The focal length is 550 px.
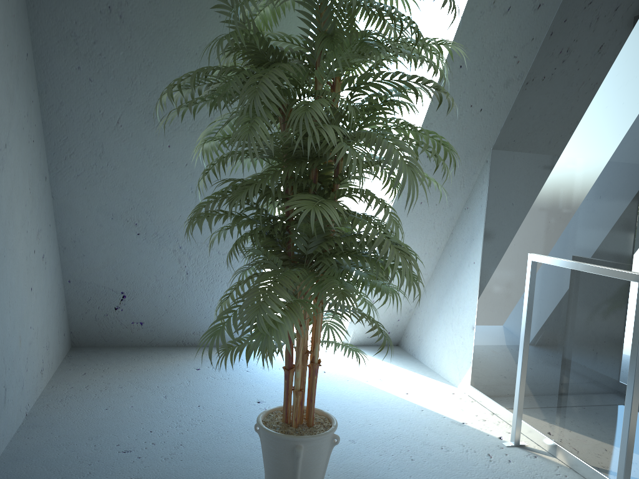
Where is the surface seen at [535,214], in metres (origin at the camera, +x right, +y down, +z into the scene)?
(1.01, -0.12, 2.59)

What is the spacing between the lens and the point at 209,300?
3.42m

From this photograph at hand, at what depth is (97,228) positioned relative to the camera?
291 centimetres

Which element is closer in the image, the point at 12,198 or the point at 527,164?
the point at 12,198

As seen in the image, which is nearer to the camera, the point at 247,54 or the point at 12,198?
the point at 247,54

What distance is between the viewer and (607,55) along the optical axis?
220 centimetres

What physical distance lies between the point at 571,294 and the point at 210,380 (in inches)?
74.6

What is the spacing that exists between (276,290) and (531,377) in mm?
1602

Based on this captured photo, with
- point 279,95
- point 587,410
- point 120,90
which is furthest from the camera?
point 120,90

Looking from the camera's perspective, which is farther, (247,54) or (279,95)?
(247,54)

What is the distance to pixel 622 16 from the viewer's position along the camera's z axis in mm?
2130

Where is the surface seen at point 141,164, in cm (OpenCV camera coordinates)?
(-87, -36, 270)

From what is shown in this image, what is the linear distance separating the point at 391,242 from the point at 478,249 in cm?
162

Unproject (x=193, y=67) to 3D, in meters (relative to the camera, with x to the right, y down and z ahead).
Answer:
(-0.55, -0.75, 2.41)

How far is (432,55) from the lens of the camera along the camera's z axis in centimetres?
198

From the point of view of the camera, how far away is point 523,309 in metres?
2.43

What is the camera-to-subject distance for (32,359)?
2.49m

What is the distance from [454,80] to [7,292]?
7.03 ft

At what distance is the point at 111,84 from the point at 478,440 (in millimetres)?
2269

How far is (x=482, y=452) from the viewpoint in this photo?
2.38 m

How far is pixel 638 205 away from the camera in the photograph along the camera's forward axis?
6.61 ft

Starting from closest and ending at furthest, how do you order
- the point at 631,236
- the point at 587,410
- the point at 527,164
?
the point at 631,236
the point at 587,410
the point at 527,164

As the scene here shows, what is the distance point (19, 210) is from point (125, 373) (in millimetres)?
1242
